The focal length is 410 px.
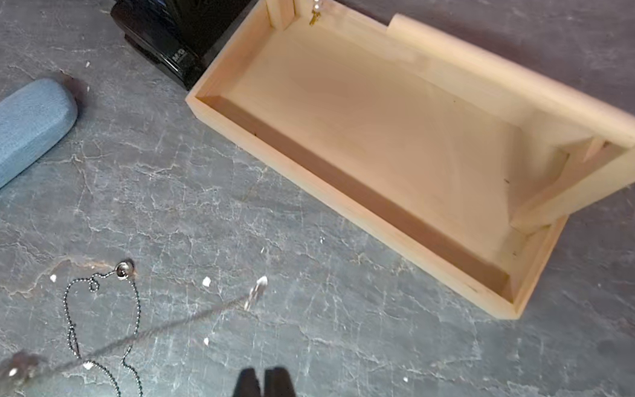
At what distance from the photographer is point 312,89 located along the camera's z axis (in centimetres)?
38.6

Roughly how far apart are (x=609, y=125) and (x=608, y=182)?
1.72 inches

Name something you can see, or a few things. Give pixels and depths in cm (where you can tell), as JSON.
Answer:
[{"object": "rimmed tray", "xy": [349, 210], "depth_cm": 33.1}, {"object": "black stapler", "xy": [153, 47], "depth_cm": 36.0}, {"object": "dark bead chain", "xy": [141, 393]}]

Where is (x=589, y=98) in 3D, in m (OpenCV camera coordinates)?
(0.132, -0.047, 0.218)

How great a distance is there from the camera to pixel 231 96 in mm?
384

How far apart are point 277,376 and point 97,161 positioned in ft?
1.174

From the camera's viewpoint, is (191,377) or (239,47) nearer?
(191,377)

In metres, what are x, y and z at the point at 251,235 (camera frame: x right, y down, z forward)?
(-0.060, 0.029, 0.355)

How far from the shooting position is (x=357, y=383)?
326 millimetres

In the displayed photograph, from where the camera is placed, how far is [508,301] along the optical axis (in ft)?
0.989

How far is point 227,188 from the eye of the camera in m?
0.366

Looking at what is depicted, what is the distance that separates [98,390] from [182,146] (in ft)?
0.678

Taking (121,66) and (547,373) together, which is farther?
(121,66)

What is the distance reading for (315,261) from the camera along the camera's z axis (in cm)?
34.9

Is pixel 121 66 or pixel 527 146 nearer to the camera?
pixel 527 146

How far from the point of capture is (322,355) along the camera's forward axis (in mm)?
332

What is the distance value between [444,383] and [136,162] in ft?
1.026

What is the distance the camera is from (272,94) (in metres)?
0.385
